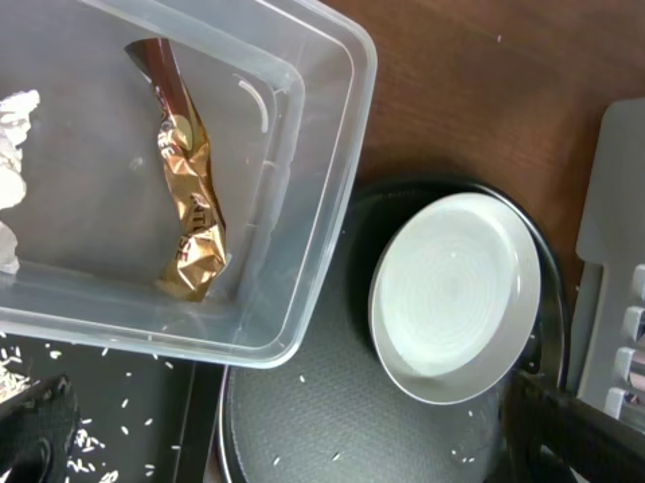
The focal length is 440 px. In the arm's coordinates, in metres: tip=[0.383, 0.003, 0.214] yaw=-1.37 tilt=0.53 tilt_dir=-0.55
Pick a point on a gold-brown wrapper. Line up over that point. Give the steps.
Gold-brown wrapper: pixel (198, 263)
Going straight down, the gripper lands at: (176, 271)
Offset right in the picture ≈ 0.013 m
Offset up in the picture ≈ 0.005 m
Picture right, in the arm's axes = (cos(yaw), sin(yaw)) = (cos(-1.37), sin(-1.37)) = (0.199, -0.980)
Picture up, in the arm's axes = (-sin(yaw), cos(yaw)) = (0.980, 0.199)
Move = offset right * picture right + offset up * picture up = 0.013 * (0.199, -0.980) + 0.005 * (0.980, 0.199) = (0.007, -0.012) m
New position = tip + move = (0.383, 0.003) + (0.007, -0.012) = (0.390, -0.009) m
Length of the move = sqrt(0.007^2 + (-0.012)^2) = 0.014 m
Lined up to begin with (within 0.02 m)? 0.014 < 0.02, so yes
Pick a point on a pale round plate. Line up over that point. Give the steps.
Pale round plate: pixel (454, 295)
Going straight down, the gripper lands at: (176, 271)
Offset right in the picture ≈ 0.252 m
Offset up in the picture ≈ -0.037 m
Picture right, in the arm's axes = (cos(yaw), sin(yaw)) = (cos(-1.37), sin(-1.37)) = (0.199, -0.980)
Picture up, in the arm's axes = (-sin(yaw), cos(yaw)) = (0.980, 0.199)
Move = offset right * picture right + offset up * picture up = 0.252 * (0.199, -0.980) + (-0.037) * (0.980, 0.199) = (0.014, -0.254) m
New position = tip + move = (0.383, 0.003) + (0.014, -0.254) = (0.397, -0.251) m
Length of the move = sqrt(0.014^2 + (-0.254)^2) = 0.254 m
Lined up to begin with (within 0.02 m)? 0.254 >= 0.02, so no
